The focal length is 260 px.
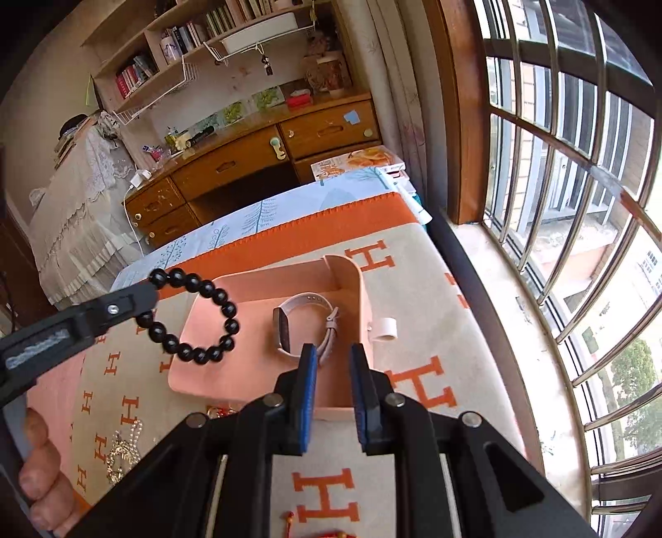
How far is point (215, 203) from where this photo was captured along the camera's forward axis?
1076 mm

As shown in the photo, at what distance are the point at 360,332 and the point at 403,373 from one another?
0.059 m

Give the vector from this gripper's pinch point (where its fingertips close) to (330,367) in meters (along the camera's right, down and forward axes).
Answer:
(-0.002, 0.033, 0.076)

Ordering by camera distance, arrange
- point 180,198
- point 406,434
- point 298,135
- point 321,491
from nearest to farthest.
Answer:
point 406,434, point 321,491, point 298,135, point 180,198

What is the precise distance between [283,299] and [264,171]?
2.804 feet

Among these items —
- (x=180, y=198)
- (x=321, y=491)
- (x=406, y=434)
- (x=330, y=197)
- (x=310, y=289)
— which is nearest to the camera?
(x=406, y=434)

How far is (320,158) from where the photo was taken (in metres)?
0.851

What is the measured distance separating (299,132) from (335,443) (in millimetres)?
900

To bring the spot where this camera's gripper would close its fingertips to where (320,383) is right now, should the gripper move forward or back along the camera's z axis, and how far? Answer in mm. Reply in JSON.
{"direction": "forward", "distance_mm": 69}

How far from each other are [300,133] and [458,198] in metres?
0.578

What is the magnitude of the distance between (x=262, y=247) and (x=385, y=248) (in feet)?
0.564

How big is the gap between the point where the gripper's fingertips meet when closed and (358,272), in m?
0.087

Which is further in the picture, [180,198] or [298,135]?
[180,198]

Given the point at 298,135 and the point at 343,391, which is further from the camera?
the point at 298,135

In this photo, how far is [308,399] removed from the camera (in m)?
0.082

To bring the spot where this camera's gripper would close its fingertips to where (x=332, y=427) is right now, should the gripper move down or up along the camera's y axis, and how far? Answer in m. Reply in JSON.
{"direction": "down", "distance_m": 0.074}

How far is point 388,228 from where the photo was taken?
297 millimetres

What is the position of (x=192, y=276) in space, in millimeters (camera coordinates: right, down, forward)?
(-104, -6, 169)

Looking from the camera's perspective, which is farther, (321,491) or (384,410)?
(321,491)

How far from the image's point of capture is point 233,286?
260 millimetres

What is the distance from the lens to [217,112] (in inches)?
41.94

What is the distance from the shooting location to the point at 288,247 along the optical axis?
12.87 inches

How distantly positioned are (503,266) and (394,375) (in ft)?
2.114

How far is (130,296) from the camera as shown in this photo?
116 mm

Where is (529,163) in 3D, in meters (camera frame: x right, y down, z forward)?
(0.652, -0.403, 0.572)

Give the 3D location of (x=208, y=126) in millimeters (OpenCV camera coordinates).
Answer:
(-706, -911, 1113)

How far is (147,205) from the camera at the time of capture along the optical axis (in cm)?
89.2
